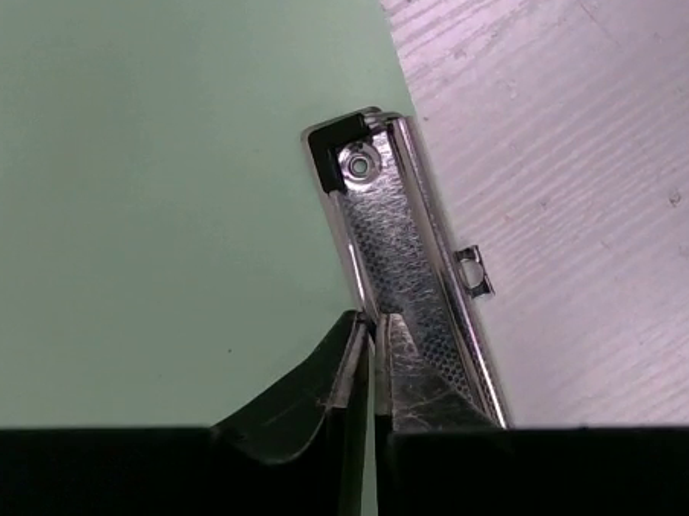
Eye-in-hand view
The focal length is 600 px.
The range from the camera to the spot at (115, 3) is sixteen centimetres.
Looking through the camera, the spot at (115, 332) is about sixteen centimetres away.
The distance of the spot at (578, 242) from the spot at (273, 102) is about nine centimetres.
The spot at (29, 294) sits seventeen centimetres from the camera.
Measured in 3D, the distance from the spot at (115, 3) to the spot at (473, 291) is twelve centimetres.
